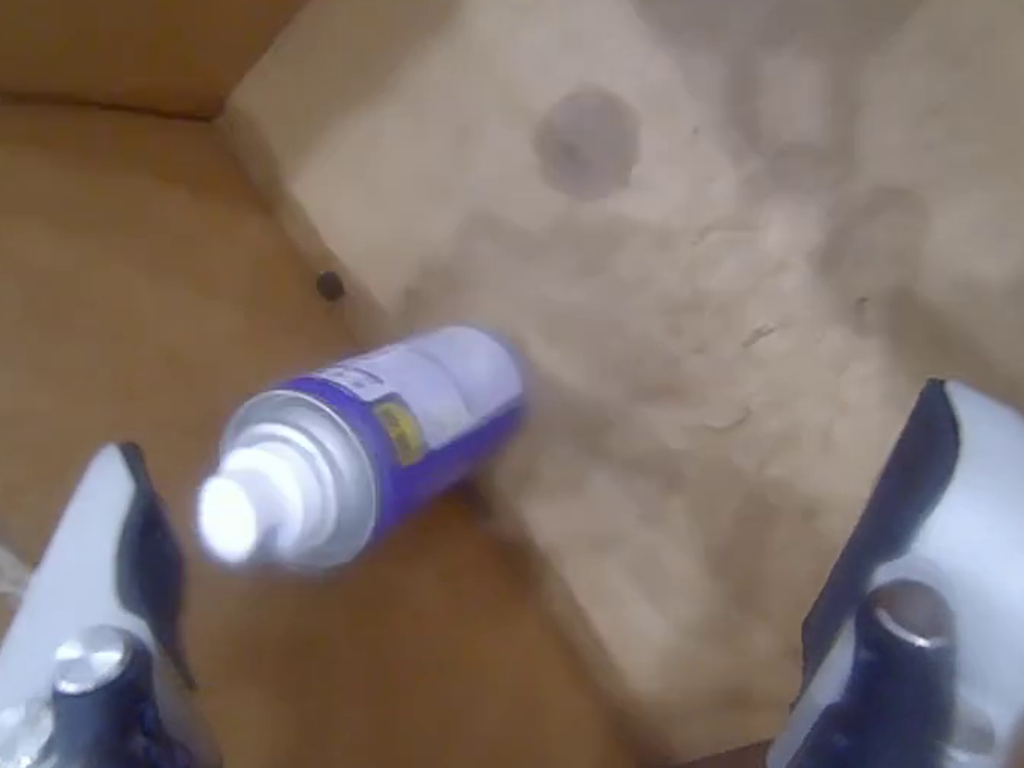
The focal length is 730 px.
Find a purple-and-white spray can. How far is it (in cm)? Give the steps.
Pixel: (384, 452)
Edge pixels: (329, 366), (388, 533)
Apparent size = √((388 − 329)² + (533 − 366)²) = 177 px
True size ≈ 4.3 cm
Distance from the camera = focal length × true size / apparent size = 730 × 4.3 / 177 = 17.7 cm
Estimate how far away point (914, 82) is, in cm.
17.5
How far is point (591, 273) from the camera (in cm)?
22.1
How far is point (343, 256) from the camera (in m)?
0.256
